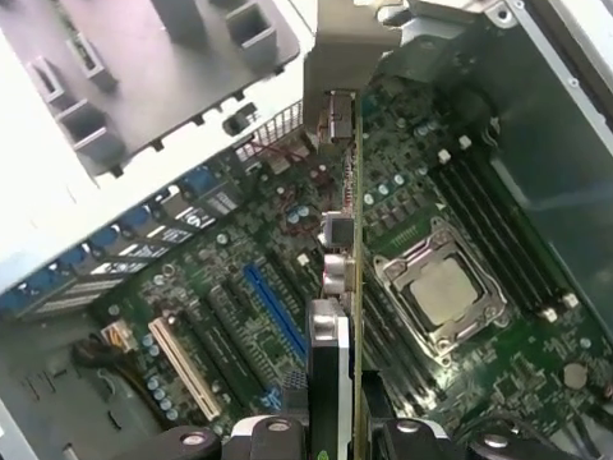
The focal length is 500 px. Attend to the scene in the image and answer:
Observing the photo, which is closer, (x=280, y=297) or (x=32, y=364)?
(x=32, y=364)

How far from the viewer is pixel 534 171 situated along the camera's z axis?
0.35 meters

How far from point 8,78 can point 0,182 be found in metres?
0.09

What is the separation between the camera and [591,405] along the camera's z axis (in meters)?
0.40

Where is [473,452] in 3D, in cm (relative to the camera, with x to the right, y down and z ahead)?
(3.2, 4.3, 9.5)

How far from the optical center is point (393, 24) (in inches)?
10.71

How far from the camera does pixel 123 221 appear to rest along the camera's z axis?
28.4 centimetres

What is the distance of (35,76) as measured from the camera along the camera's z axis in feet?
1.29

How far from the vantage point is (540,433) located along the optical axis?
385 millimetres

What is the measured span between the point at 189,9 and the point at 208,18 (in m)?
0.03

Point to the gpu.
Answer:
[339, 341]

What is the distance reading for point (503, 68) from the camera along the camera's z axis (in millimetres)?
304

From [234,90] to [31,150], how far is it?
178 millimetres

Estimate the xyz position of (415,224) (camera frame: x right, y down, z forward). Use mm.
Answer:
(87, -5, 399)

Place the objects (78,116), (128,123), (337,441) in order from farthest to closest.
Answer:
(128,123)
(78,116)
(337,441)

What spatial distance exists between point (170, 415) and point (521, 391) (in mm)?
272

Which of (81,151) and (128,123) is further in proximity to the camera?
(128,123)

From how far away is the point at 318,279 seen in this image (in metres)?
0.39
